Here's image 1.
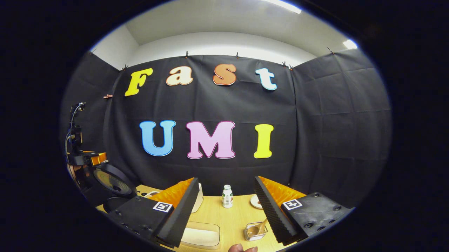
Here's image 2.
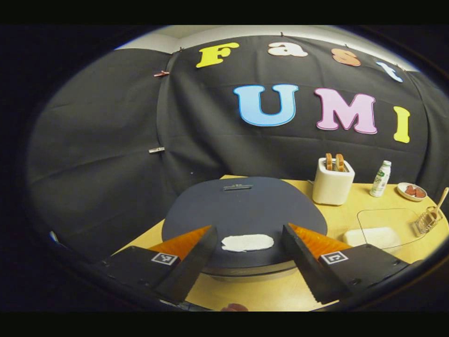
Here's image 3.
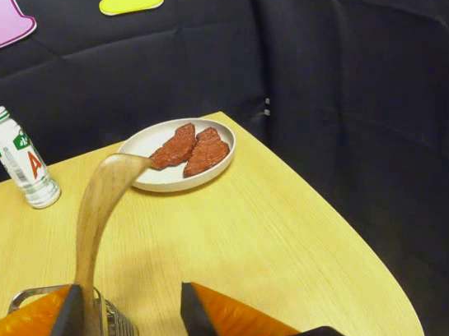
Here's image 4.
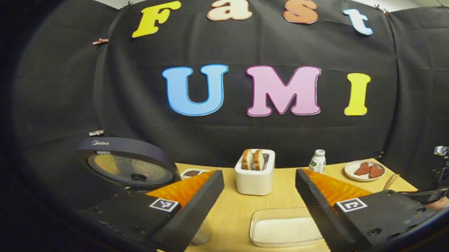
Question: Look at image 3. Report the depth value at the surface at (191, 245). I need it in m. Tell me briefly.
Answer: 0.291 metres.

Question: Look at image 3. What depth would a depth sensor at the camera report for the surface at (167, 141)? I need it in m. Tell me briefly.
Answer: Maybe 0.477 metres.

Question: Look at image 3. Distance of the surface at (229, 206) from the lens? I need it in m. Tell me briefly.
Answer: 0.342 metres, roughly.

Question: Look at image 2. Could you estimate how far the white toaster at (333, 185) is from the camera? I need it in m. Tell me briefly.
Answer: Roughly 0.388 metres.

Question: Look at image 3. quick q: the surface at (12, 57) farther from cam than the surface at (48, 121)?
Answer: No.

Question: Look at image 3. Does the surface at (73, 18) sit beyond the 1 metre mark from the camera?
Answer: No.

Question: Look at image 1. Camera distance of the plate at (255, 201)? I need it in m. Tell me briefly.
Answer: Estimated at 0.593 metres.

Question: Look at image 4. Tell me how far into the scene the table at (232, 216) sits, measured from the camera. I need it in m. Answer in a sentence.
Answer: The depth is 0.492 metres.

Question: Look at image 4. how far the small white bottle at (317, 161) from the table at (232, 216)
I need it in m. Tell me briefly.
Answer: approx 0.393 metres

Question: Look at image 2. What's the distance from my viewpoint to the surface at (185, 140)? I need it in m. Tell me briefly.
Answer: 0.922 metres.

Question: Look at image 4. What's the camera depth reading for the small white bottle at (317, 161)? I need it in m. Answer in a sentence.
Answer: That's 0.555 metres.

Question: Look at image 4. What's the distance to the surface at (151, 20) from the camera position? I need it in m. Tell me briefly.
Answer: 0.702 metres from the camera.

